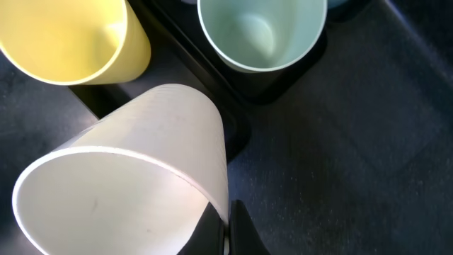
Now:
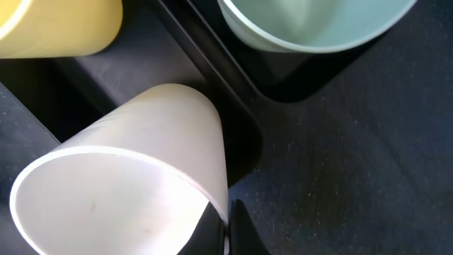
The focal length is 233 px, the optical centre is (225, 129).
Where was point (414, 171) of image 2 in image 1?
[370, 155]
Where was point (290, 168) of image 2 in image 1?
[274, 158]
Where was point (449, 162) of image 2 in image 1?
[396, 147]
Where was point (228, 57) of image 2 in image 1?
[223, 79]
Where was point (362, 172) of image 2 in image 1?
[330, 158]
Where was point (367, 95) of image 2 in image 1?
[325, 100]
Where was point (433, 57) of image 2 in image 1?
[369, 70]
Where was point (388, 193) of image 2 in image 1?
[353, 174]
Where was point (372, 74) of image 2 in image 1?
[327, 84]
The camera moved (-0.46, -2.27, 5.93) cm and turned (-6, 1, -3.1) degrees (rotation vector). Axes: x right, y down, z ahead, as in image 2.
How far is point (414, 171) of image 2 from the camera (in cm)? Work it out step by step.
Match in image 1: (370, 155)
Lens distortion: small
With the camera's turn undone = (370, 155) rotated by (6, -1, 3.1) degrees = (362, 138)
Disparity in x = 362 - 414 = -52 px
Pixels from centre = 362 - 225 = 137 px
Depth = (focal length · move right - pixels from centre · move ahead) / disparity = (233 · (-0.46) - 137 · 5.93) / (-52) = (-107.18 - 812.41) / (-52) = -919.59 / (-52) = 17.7 cm
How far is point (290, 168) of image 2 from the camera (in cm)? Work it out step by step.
Match in image 1: (274, 158)
Lens distortion: small
With the camera's turn undone = (274, 158) rotated by (6, -1, 3.1) degrees = (268, 136)
Disparity in y = 136 - 168 = -32 px
Pixels from centre = 136 - 129 = 7 px
Depth = (focal length · move down - pixels from centre · move ahead) / disparity = (233 · (-2.27) - 7 · 5.93) / (-32) = (-528.91 - 41.51) / (-32) = -570.42 / (-32) = 17.8 cm
